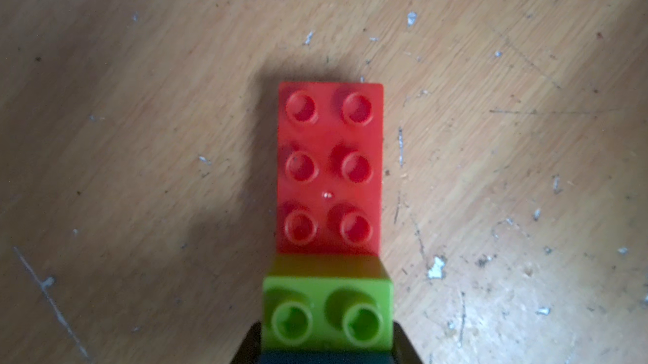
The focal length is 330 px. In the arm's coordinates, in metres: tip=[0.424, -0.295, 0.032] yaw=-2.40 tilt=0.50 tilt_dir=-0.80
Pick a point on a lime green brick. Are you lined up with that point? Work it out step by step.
Lime green brick: pixel (328, 319)
Going straight down, the gripper lands at: (318, 336)
Gap right in the picture ≈ 0.002 m
Gap up in the picture ≈ 0.011 m
Picture right, in the arm's axes = (cos(yaw), sin(yaw)) = (cos(-2.40), sin(-2.40)) = (-0.737, -0.675)
Picture up, in the arm's axes = (-sin(yaw), cos(yaw)) = (0.675, -0.737)
Move = gap right · picture right + gap up · picture up = 0.002 · (-0.737, -0.675) + 0.011 · (0.675, -0.737) = (0.006, -0.009) m
Target = tip + move = (0.424, -0.295) + (0.006, -0.009) = (0.430, -0.304) m
Distance to move = √(0.006² + (-0.009)²) = 0.011 m
Lined up (within 0.02 m)? 0.011 < 0.02, so yes
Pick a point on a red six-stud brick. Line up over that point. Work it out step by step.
Red six-stud brick: pixel (328, 165)
Going straight down, the gripper lands at: (318, 336)
Gap right in the picture ≈ 0.003 m
Gap up in the picture ≈ 0.046 m
Picture right, in the arm's axes = (cos(yaw), sin(yaw)) = (cos(-2.40), sin(-2.40)) = (-0.737, -0.675)
Picture up, in the arm's axes = (-sin(yaw), cos(yaw)) = (0.675, -0.737)
Move = gap right · picture right + gap up · picture up = 0.003 · (-0.737, -0.675) + 0.046 · (0.675, -0.737) = (0.029, -0.036) m
Target = tip + move = (0.424, -0.295) + (0.029, -0.036) = (0.453, -0.331) m
Distance to move = √(0.029² + (-0.036)²) = 0.046 m
Already lined up (within 0.02 m)? 0.046 ≥ 0.02, so no
